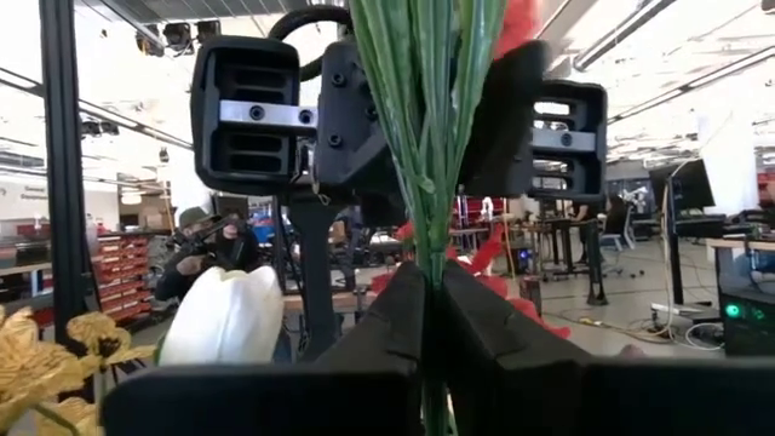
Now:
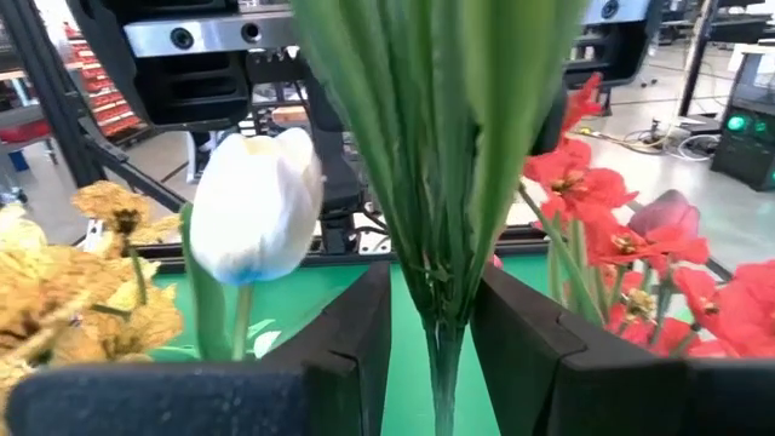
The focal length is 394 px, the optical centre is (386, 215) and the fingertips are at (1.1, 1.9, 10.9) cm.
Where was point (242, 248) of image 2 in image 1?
[205, 346]
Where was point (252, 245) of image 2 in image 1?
[213, 344]
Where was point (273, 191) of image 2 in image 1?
[234, 304]
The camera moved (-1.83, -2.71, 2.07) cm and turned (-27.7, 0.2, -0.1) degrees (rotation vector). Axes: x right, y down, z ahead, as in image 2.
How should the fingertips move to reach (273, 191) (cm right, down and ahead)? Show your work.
Match in image 1: (234, 304)
Lens distortion: small
Corrected for the turn = (234, 304) rotated by (27.7, -0.2, 0.1) degrees = (231, 109)
Shift in y = 109 - 191 = -82 px
Pixels from centre = 109 - 215 = -106 px
Depth = (focal length * move down - pixels from centre * move ahead) / shift = (394 * (-2.71) - (-106) * 2.07) / (-82) = (-1067.74 - (-219.42)) / (-82) = -848.32 / (-82) = 10.3 cm
Right of the camera = (x - centre x) * depth / focal length = (273 - 386) * 10.3 / 394 = -3.0 cm
Down from the camera = (y - centre y) * depth / focal length = (191 - 215) * 10.3 / 394 = -0.6 cm
Offset = (right, down, depth) - fingertips = (-3.0, -0.6, 10.3) - (1.1, 1.9, 10.9) = (-4.1, -2.5, -0.6) cm
Between the fingers? no
